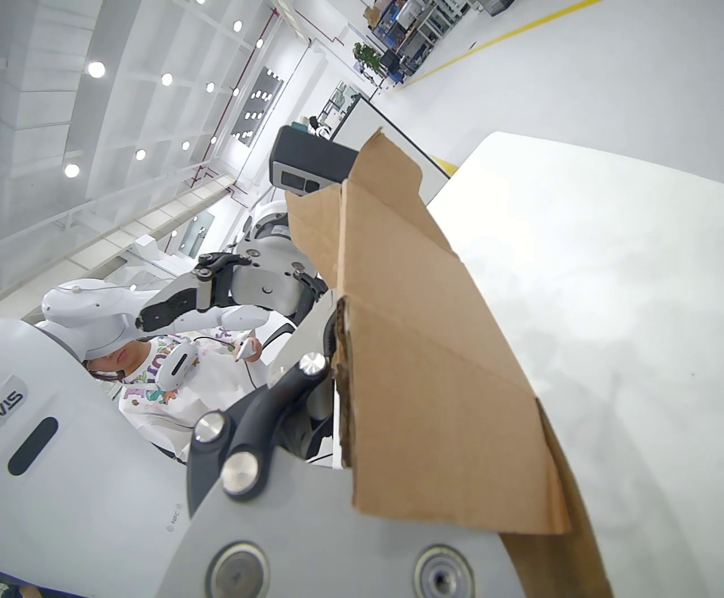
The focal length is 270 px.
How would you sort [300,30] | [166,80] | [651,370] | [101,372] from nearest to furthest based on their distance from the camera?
[651,370]
[101,372]
[166,80]
[300,30]

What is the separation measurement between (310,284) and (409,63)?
16.703 feet

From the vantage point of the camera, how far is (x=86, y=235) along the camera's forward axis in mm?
4104

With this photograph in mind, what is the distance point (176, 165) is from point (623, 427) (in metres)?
6.982

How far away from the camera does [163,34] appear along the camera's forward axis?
11.504 feet

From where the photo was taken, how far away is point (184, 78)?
429.4 centimetres

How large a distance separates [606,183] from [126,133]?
5.852 metres

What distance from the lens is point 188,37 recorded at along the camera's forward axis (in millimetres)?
3870

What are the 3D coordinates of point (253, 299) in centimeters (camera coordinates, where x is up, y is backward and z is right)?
(-1.7, -22.2, -9.0)

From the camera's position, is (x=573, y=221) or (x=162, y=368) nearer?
(x=573, y=221)

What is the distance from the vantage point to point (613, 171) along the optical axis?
0.281 m

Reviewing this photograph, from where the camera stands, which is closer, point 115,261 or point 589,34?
point 589,34

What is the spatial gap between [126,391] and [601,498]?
1.091m

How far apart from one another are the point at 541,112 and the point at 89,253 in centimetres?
608.5

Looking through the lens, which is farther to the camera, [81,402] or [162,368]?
[162,368]

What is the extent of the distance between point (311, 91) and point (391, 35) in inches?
71.94

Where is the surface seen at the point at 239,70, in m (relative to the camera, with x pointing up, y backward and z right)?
(4.145, -5.152, -2.457)

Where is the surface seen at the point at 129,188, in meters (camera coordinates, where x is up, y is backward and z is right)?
(1.576, -4.471, -4.098)

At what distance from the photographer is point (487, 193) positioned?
1.499 feet

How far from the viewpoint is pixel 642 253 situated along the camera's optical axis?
223 mm

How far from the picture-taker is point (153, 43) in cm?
347.6

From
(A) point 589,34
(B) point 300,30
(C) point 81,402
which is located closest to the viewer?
(C) point 81,402

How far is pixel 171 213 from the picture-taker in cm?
525.7
